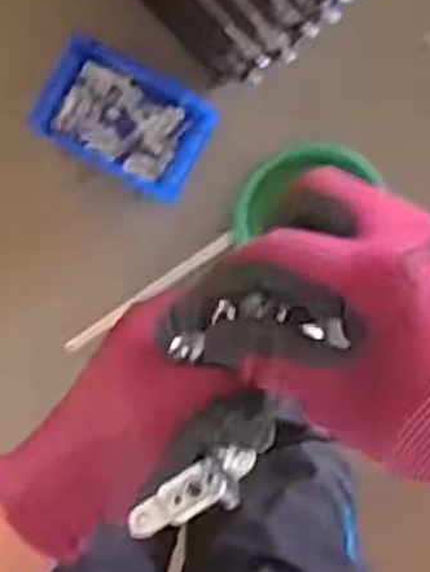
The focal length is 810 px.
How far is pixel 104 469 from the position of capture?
0.358 m

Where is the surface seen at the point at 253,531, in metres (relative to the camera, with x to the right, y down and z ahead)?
(0.036, 0.239, 0.794)

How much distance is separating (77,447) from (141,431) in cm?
3.0

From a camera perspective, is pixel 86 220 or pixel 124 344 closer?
pixel 124 344

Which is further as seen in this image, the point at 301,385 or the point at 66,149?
the point at 66,149

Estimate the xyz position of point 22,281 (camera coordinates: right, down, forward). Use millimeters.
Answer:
(-331, -8, 1373)

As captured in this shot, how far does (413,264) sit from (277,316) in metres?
0.059

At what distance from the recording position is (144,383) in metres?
0.366

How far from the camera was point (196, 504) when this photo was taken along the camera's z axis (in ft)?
1.246

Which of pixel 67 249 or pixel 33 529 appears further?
pixel 67 249

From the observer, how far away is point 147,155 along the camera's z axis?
4.318 ft

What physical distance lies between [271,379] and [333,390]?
0.026 metres

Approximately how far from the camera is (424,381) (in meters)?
0.291

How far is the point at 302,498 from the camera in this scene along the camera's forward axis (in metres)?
0.808

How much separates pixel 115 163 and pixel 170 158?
0.091 m

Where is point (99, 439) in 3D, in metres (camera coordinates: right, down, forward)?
(-0.052, 0.068, 0.358)

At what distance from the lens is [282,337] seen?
0.327 metres

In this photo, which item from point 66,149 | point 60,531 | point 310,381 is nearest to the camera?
point 310,381

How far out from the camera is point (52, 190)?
135.4cm

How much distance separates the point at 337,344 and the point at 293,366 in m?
0.021

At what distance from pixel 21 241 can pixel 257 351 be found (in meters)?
1.098

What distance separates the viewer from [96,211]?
1.350m

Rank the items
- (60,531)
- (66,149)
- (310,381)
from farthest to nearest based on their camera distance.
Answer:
(66,149), (60,531), (310,381)
